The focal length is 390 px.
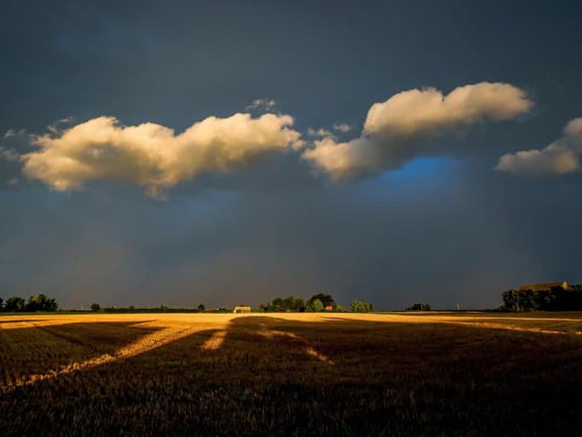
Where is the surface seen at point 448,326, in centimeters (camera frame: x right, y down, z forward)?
(1419, 977, 3475)

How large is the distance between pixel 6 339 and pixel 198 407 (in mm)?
27868

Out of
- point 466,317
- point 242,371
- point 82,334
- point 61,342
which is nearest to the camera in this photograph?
point 242,371

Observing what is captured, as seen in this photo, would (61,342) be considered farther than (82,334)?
No

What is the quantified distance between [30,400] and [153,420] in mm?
4038

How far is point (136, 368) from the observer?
1345cm

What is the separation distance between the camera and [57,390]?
10.1 meters

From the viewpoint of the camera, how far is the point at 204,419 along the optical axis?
700 cm

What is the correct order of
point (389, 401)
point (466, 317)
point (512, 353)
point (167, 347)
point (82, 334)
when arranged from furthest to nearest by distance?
point (466, 317), point (82, 334), point (167, 347), point (512, 353), point (389, 401)

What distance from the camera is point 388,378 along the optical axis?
10.5 meters

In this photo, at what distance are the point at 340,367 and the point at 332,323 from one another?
35447 millimetres

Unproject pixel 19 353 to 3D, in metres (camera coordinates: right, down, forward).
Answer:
(-12.83, 6.45, 19.13)

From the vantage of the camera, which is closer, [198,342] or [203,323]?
[198,342]

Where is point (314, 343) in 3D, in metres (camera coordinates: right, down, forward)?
(1.33, 6.88, 21.52)

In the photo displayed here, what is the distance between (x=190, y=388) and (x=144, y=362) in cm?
596

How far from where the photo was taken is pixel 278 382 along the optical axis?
10395 millimetres

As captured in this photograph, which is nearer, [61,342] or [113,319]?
[61,342]

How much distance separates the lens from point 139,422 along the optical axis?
688cm

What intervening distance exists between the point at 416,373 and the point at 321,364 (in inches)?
138

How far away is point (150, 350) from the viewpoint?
63.7 ft

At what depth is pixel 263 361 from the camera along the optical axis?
47.5 feet

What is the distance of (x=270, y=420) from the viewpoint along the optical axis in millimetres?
6778

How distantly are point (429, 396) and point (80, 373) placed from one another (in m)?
10.8
